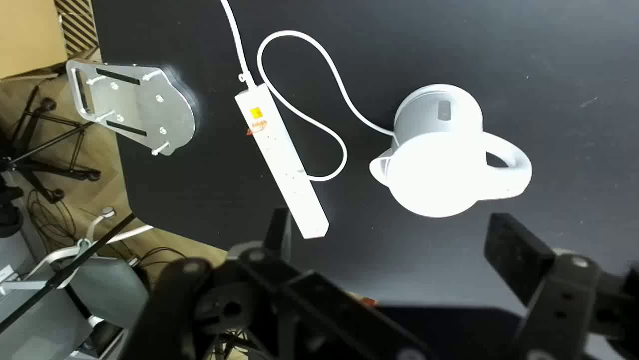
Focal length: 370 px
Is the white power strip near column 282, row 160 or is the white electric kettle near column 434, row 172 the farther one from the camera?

the white power strip

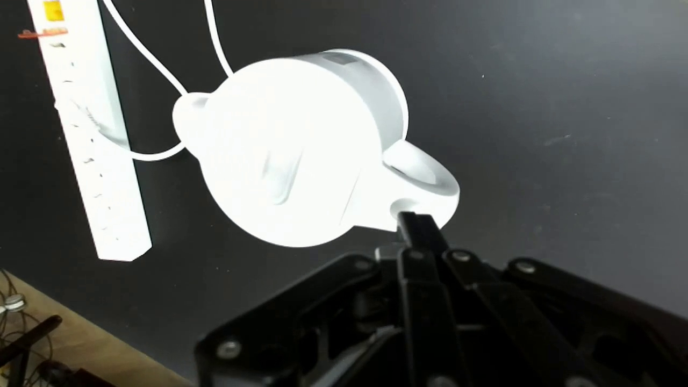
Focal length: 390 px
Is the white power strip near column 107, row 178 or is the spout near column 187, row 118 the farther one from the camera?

the white power strip

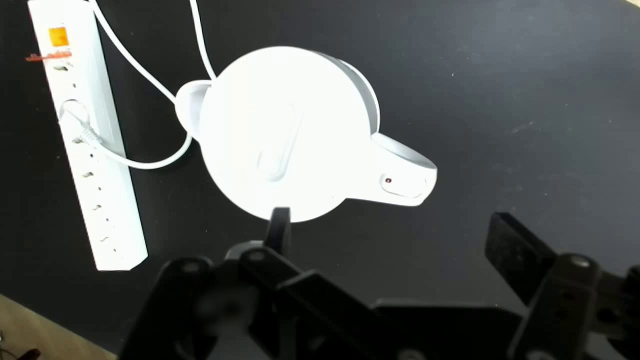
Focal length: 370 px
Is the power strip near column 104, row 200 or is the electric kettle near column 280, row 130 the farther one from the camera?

the power strip

